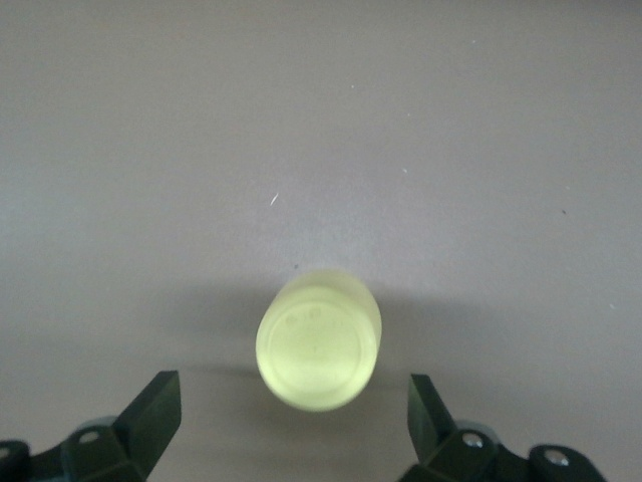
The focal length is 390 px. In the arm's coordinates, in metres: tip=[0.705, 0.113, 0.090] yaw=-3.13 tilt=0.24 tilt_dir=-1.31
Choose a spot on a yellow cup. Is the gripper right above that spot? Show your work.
Yellow cup: pixel (318, 339)
Where the gripper would land: (300, 378)
Error right in the picture ≈ 0.008 m
Error up in the picture ≈ 0.018 m
Picture right, in the arm's axes = (cos(yaw), sin(yaw)) = (cos(-3.13), sin(-3.13)) = (-1.000, -0.012)
Picture up, in the arm's axes = (-sin(yaw), cos(yaw)) = (0.012, -1.000)
Move = error right · picture right + error up · picture up = 0.008 · (-1.000, -0.012) + 0.018 · (0.012, -1.000) = (-0.008, -0.018) m
Target = tip + move = (0.705, 0.113) + (-0.008, -0.018) = (0.697, 0.095) m
Length of the move = √((-0.008)² + (-0.018)²) = 0.01970 m
Lined up (within 0.02 m)? 0.01970 < 0.02, so yes
